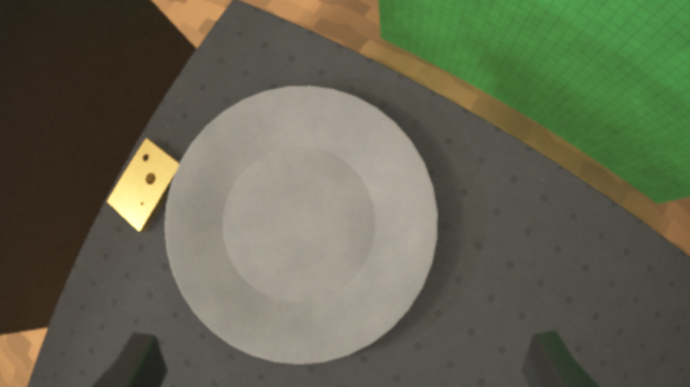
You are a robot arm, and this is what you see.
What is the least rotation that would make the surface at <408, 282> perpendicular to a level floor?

66 deg

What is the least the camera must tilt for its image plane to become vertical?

80 deg

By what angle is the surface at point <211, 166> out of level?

23 deg

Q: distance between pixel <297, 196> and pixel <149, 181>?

0.17 m

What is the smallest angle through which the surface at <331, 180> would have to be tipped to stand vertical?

90 deg

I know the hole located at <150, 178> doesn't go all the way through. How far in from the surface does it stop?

0.01 m

